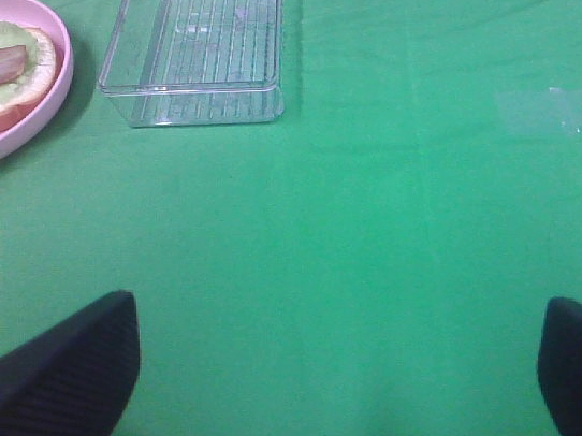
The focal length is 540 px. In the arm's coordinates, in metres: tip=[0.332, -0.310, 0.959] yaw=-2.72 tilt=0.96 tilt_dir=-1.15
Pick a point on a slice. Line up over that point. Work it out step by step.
Slice: pixel (23, 93)
Spot straight below the gripper: below the picture
Error right in the picture ≈ -0.243 m
Error up in the picture ≈ 0.262 m
Picture right, in the arm's axes = (cos(yaw), sin(yaw)) = (cos(-2.72), sin(-2.72)) = (-0.912, -0.409)
Picture up, in the arm's axes = (-sin(yaw), cos(yaw)) = (0.409, -0.912)
Move = error right × picture right + error up × picture up = -0.243 × (-0.912, -0.409) + 0.262 × (0.409, -0.912) = (0.329, -0.140) m
New position = tip + move = (0.332, -0.310) + (0.329, -0.140) = (0.661, -0.450) m
Length of the move = √(0.329² + (-0.140)²) = 0.358 m
Already lined up (within 0.02 m)? 0.358 ≥ 0.02, so no
